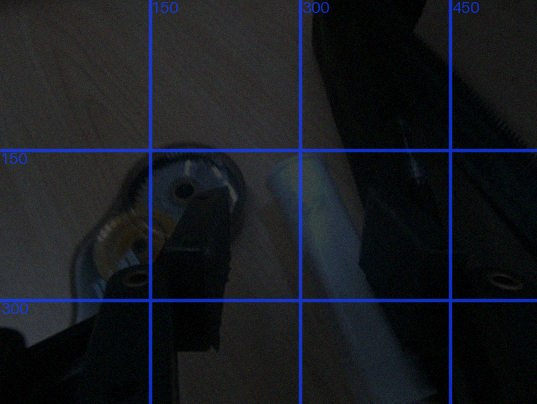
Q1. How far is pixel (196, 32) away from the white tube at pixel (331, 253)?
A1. 17.2 cm

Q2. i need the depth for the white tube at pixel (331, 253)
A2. 12.3 cm

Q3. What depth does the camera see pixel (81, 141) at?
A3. 16.9 cm

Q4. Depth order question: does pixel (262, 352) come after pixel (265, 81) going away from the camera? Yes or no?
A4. No

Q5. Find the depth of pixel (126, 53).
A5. 20.9 cm

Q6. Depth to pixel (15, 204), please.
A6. 14.8 cm

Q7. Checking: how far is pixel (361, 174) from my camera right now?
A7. 15.6 cm

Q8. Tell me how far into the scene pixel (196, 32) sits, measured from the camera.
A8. 22.6 cm

